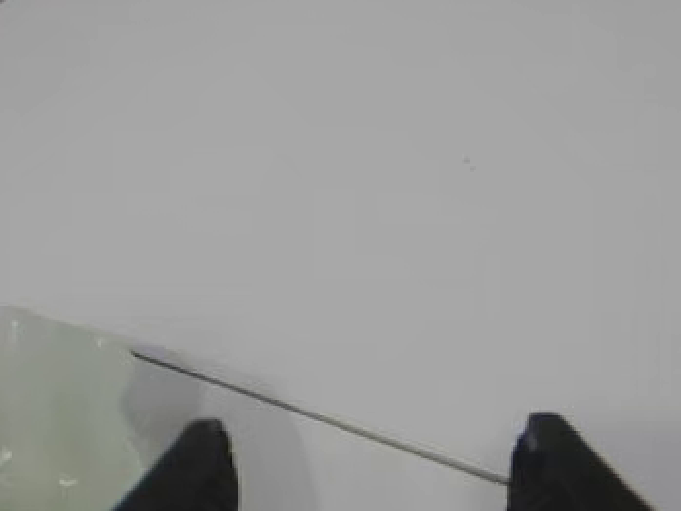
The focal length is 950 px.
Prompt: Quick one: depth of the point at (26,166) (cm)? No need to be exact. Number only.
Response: 63

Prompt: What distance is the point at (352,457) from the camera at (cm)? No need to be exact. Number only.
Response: 38

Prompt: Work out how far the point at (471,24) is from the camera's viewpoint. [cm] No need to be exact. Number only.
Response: 60

